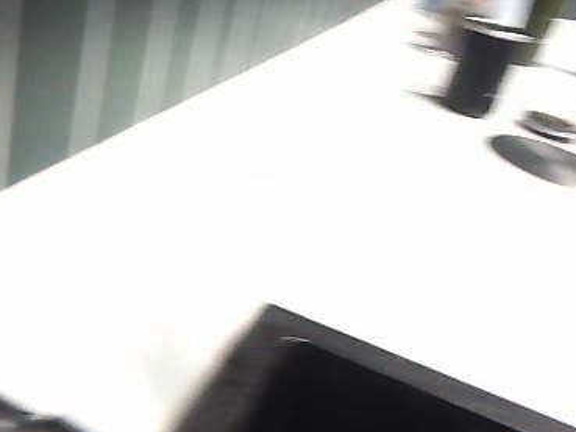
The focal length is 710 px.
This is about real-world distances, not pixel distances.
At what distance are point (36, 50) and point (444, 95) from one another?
717mm

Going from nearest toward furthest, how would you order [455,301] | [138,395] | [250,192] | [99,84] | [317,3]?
[138,395], [99,84], [455,301], [250,192], [317,3]

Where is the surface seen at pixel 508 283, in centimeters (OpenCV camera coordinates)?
(15.9, 4.9, 52.8)

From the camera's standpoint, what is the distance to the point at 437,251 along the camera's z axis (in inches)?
21.43

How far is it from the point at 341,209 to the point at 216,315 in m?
0.205

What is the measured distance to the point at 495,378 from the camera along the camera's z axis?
0.411m

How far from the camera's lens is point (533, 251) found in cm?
59.2

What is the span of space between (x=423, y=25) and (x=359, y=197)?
816 millimetres

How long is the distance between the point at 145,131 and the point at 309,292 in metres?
0.153

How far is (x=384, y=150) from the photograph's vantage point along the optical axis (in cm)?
73.0

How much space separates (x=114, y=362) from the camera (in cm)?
33.5

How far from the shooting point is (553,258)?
23.19 inches

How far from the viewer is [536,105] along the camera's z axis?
1.083 meters

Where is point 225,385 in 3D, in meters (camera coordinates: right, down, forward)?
(-0.030, 0.081, 0.333)

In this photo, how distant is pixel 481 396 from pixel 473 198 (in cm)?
31.0

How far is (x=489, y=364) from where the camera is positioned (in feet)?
1.382

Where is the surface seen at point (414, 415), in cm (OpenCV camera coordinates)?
(6.7, 10.7, 38.3)

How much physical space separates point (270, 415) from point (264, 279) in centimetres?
8.7

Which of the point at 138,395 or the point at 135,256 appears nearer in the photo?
the point at 138,395

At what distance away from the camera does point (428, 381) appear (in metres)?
0.389

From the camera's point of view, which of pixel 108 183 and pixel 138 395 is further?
pixel 108 183

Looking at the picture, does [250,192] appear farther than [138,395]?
Yes

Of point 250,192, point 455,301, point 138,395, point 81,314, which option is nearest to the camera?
point 138,395
